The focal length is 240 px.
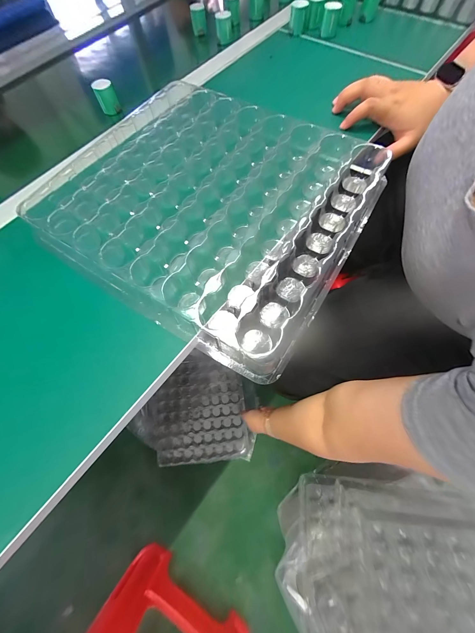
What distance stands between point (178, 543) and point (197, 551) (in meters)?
0.066

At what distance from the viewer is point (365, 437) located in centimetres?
27.5

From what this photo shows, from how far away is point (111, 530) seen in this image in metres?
0.839

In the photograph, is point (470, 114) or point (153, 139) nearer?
point (470, 114)

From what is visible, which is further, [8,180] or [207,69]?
[8,180]

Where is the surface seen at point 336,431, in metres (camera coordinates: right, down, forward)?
(0.129, 0.150, 0.308)

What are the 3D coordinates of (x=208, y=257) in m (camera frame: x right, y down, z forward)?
(-0.034, -0.069, 0.278)

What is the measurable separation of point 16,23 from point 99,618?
1391 millimetres

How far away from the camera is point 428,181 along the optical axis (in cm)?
24.3

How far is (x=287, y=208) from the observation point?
0.300 m

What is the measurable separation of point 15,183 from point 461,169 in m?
1.465

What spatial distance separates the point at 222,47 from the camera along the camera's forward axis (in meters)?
0.477

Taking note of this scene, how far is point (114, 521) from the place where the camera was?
855 millimetres

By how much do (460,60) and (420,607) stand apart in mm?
801

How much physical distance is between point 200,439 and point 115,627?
41.4cm

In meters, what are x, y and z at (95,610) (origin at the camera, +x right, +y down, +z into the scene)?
(-0.430, 0.889, 0.714)

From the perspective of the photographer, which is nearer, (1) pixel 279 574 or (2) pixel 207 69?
(2) pixel 207 69

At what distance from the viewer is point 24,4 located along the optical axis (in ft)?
1.815

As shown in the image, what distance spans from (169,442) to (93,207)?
2.461ft

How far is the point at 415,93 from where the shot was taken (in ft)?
1.069

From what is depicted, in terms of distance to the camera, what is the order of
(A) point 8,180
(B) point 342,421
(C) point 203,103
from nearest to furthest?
(B) point 342,421
(C) point 203,103
(A) point 8,180

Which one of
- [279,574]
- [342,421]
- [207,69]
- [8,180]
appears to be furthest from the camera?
[8,180]

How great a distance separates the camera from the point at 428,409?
7.62 inches
